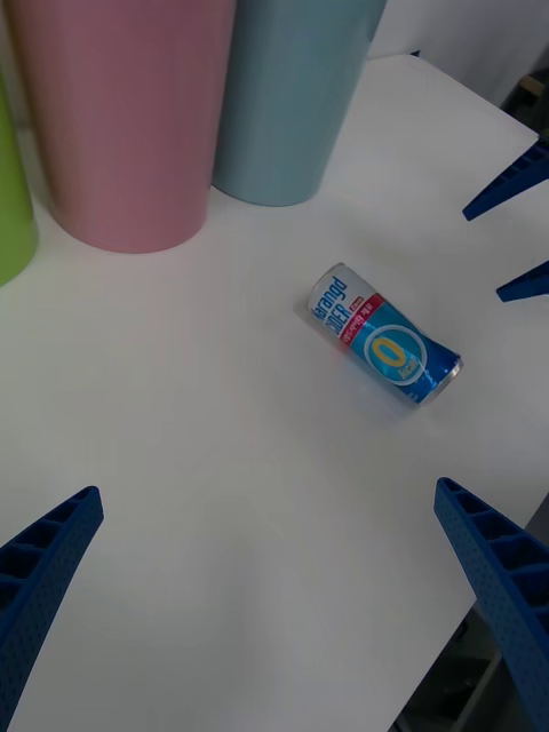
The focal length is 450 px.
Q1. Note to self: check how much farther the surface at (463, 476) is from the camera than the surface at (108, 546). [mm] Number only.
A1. 95

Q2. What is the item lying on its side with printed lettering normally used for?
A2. Holding a drink

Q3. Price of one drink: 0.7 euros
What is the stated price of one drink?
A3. 0.7 euros

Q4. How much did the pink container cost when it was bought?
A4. Can't tell from the photo

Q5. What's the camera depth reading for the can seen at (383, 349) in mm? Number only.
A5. 353

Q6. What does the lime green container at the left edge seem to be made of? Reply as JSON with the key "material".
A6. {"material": "plastic"}

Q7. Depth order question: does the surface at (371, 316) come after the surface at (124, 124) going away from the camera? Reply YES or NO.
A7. YES

